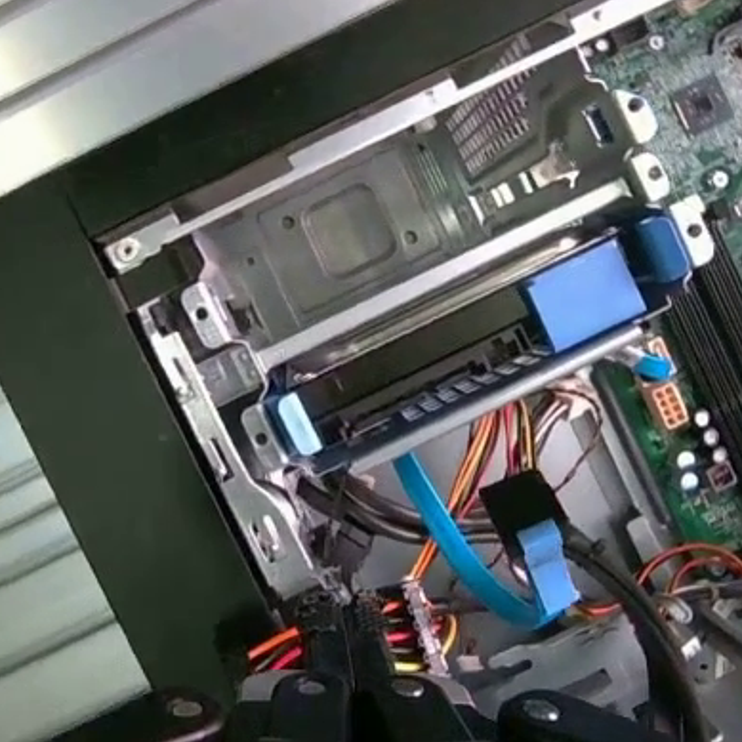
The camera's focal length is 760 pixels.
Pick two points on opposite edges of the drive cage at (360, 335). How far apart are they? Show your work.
True size ≈ 14.1 cm
Opposite edges: (187, 425), (669, 176)
Size in the image = √((669 - 187)² + (425 - 176)²) = 543 px
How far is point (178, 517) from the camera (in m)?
0.187
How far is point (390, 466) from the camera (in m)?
0.360
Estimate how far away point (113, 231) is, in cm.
18.6
